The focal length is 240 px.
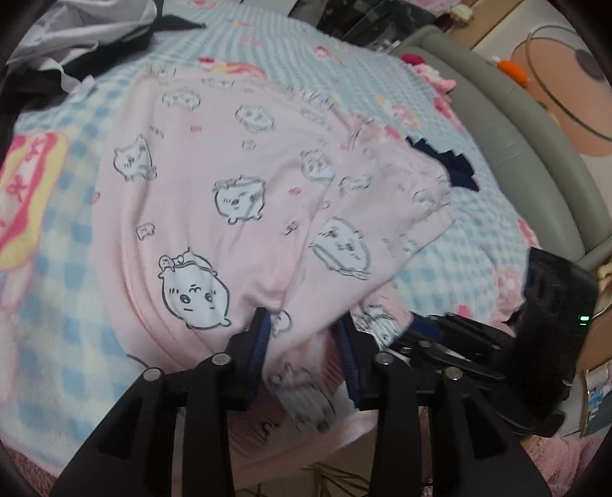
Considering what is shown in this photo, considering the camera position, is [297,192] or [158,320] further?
[297,192]

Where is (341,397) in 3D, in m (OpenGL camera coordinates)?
(0.025, -0.086, -0.121)

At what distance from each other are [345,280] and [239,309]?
64 millimetres

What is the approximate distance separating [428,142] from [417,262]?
0.493 m

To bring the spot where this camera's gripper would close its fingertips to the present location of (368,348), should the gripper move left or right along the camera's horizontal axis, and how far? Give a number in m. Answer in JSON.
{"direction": "right", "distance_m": 0.028}

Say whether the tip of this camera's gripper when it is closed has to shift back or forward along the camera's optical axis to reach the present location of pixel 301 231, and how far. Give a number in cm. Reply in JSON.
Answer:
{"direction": "forward", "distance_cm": 3.1}

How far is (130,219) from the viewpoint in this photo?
0.355 feet

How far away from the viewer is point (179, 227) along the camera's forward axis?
122 mm

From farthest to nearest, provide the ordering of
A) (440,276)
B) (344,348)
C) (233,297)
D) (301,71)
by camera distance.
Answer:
(301,71) > (440,276) > (233,297) > (344,348)

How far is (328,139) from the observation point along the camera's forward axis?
0.243 m

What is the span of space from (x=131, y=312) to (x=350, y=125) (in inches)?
13.29

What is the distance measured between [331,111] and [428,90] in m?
0.734

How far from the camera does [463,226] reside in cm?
33.4

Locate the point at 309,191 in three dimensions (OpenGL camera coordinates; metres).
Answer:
(0.008, 0.050, -0.186)

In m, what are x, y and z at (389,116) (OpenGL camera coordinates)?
(0.234, 0.359, -0.509)

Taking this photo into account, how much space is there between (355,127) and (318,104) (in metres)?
0.065

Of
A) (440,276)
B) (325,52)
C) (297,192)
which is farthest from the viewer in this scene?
(325,52)

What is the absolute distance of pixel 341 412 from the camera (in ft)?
0.396

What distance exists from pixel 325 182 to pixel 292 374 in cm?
15.6

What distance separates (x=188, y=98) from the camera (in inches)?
6.96

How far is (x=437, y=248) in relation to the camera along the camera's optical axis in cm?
24.7

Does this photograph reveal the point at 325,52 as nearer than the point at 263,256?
No

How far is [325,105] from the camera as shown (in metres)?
0.302

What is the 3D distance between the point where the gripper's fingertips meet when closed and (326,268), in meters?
0.033

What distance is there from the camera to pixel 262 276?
0.130 meters

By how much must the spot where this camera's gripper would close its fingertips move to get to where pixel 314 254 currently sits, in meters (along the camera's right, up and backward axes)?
(0.009, 0.035, -0.020)

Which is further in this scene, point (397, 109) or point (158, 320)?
point (397, 109)
